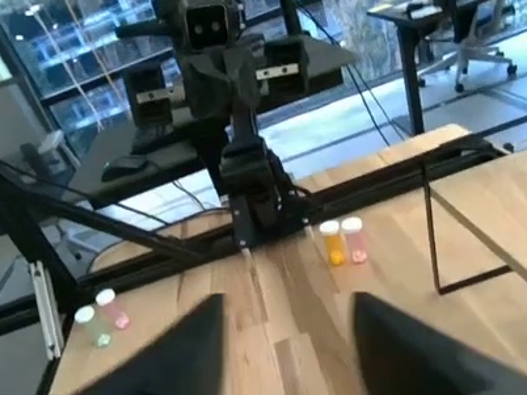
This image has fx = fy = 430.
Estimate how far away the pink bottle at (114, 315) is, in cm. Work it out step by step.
Actual size ≈ 6.7 cm
Edges: (101, 290), (122, 330)
Size in pixels = √((122 − 101)² + (330 − 290)²) = 45 px
Depth = focal length × actual size ÷ size in pixels = 430 × 6.7 ÷ 45 = 64.0 cm
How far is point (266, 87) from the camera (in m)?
0.465
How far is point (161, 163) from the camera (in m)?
1.019
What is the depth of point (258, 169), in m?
0.643
